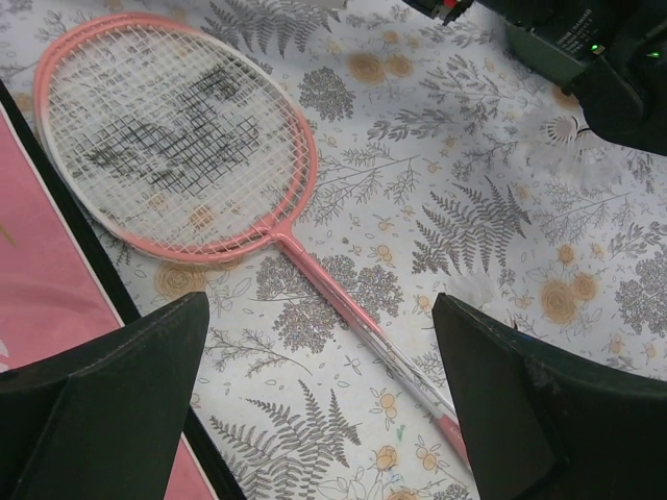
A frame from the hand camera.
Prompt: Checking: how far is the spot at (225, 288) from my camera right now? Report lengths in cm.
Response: about 33.4 cm

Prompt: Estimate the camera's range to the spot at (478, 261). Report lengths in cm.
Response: about 40.3 cm

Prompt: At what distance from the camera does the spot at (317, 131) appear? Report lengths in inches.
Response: about 15.6 in

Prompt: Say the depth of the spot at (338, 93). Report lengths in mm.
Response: about 414 mm

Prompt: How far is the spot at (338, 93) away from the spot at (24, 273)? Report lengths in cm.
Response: about 31.4 cm

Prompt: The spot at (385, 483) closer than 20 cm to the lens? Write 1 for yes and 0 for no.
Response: 0

